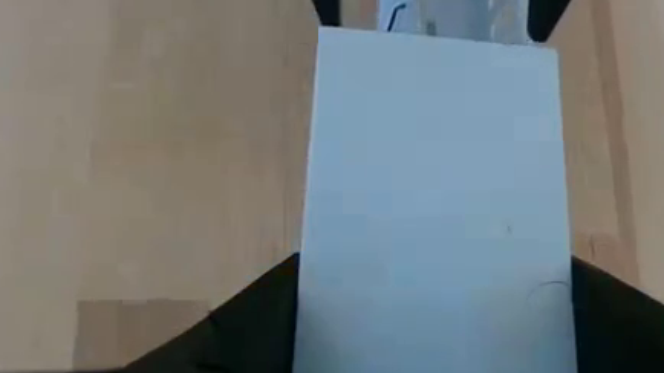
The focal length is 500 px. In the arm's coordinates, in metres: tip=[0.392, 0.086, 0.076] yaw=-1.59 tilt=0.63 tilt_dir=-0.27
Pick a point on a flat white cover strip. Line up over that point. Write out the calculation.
Flat white cover strip: pixel (436, 211)
Going straight down, the gripper lands at: (436, 282)
Error right in the picture ~ -0.006 m
Error up in the picture ~ 0.011 m
Picture right, in the arm's axes = (cos(yaw), sin(yaw)) = (cos(-1.59), sin(-1.59)) = (-0.019, -1.000)
Picture up, in the arm's axes = (-sin(yaw), cos(yaw)) = (1.000, -0.019)
Move = error right * picture right + error up * picture up = -0.006 * (-0.019, -1.000) + 0.011 * (1.000, -0.019) = (0.011, 0.006) m
Goal = tip + move = (0.392, 0.086) + (0.011, 0.006) = (0.403, 0.092) m
Length of the move = sqrt(0.011**2 + 0.006**2) = 0.013 m
Lined up before moving (within 0.02 m)? 0.013 < 0.02, so yes
